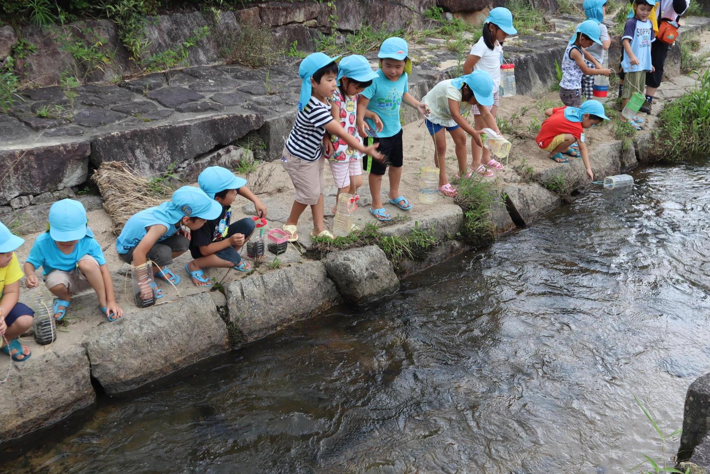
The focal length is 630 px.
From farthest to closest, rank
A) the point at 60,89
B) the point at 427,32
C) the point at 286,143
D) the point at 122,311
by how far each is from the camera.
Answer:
the point at 427,32 → the point at 60,89 → the point at 286,143 → the point at 122,311

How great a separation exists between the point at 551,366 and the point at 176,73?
4413 mm

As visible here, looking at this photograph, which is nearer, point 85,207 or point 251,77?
point 85,207

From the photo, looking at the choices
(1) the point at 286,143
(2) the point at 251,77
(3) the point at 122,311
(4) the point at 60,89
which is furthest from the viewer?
(2) the point at 251,77

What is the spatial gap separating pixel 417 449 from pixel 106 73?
449 centimetres

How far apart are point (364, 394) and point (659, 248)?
3.10 meters

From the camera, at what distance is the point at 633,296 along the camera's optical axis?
460 cm

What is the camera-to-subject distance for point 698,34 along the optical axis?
1023 cm

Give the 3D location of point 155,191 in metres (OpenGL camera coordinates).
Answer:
(-1.50, 0.35, -4.74)

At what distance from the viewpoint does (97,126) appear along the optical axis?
15.9ft

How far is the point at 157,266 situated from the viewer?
3.80m

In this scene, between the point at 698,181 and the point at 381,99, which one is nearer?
the point at 381,99

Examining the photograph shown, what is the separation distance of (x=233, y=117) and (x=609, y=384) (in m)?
3.52

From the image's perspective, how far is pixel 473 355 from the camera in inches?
156

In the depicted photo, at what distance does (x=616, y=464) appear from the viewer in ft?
10.5

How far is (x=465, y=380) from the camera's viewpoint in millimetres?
3740

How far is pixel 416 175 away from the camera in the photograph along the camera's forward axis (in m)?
5.72

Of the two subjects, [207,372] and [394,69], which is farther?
[394,69]

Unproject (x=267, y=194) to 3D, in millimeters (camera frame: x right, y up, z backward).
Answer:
(-717, 346, -5158)

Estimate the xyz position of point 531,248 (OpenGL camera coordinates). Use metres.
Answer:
(1.50, -0.09, -5.31)

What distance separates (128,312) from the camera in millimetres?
3641

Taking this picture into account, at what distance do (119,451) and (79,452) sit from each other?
0.20m

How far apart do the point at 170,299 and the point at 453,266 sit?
2.29 meters
